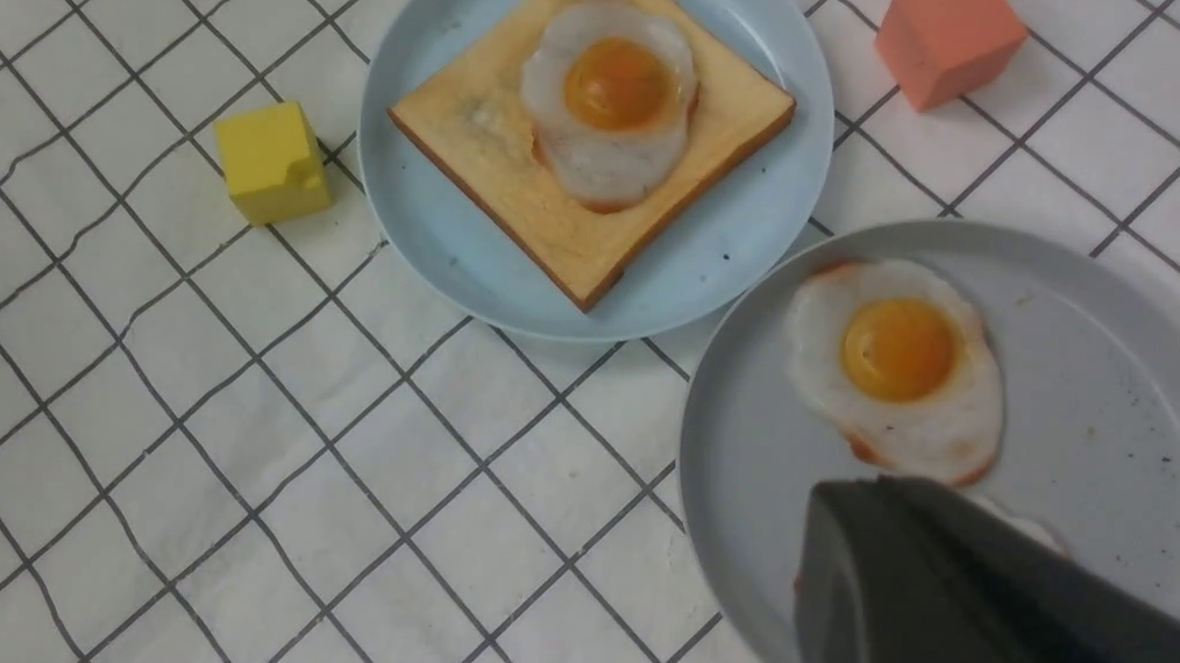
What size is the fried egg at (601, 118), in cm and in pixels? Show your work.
True span ≈ 8.7 cm
Opposite edges: (586, 206), (623, 2)
Apparent span = √((623 − 586)² + (206 − 2)²) = 207 px
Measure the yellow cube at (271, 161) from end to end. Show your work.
True span ≈ 4.5 cm
Opposite edges: (258, 110), (286, 218)
Apparent span = √((286 − 258)² + (218 − 110)²) = 112 px
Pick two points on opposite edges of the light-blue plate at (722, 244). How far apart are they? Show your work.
True span ≈ 18.8 cm
Opposite edges: (360, 127), (832, 127)
Apparent span = 832 − 360 = 472 px
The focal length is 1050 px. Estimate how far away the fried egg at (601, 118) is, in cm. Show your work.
Distance from the camera = focal length × true span ÷ apparent span = 1050 × 8.7 ÷ 207 = 44.1 cm
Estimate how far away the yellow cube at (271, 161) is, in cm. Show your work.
Distance from the camera = focal length × true span ÷ apparent span = 1050 × 4.5 ÷ 112 = 42.2 cm
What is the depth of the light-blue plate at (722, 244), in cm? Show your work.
Distance from the camera = focal length × true span ÷ apparent span = 1050 × 18.8 ÷ 472 = 41.8 cm
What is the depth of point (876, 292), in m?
0.393
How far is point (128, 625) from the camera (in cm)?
40.3
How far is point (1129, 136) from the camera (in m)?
0.408
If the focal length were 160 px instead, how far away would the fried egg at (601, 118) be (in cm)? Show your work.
Distance from the camera = focal length × true span ÷ apparent span = 160 × 8.7 ÷ 207 = 6.7 cm
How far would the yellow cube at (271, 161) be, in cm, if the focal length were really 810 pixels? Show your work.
Distance from the camera = focal length × true span ÷ apparent span = 810 × 4.5 ÷ 112 = 32.5 cm
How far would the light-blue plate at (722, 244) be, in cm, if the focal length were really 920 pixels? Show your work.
Distance from the camera = focal length × true span ÷ apparent span = 920 × 18.8 ÷ 472 = 36.6 cm
